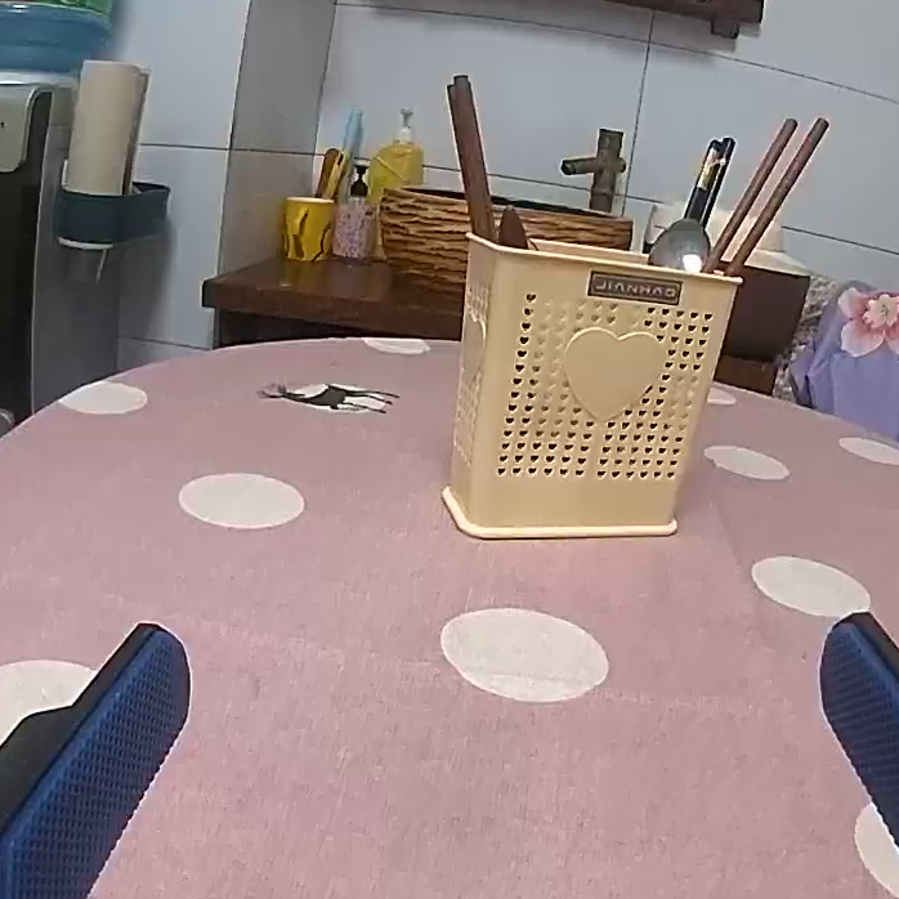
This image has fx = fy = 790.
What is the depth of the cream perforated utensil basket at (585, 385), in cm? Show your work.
Physical span ≈ 13.6 cm
Edges: (459, 383), (702, 407)
Apparent span = √((702 - 459)² + (407 - 383)²) = 244 px
Distance from the camera = focal length × physical span / apparent span = 790 × 13.6 / 244 = 44.0 cm
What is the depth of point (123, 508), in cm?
38.2
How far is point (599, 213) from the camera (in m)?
1.329
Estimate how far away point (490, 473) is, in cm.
41.3
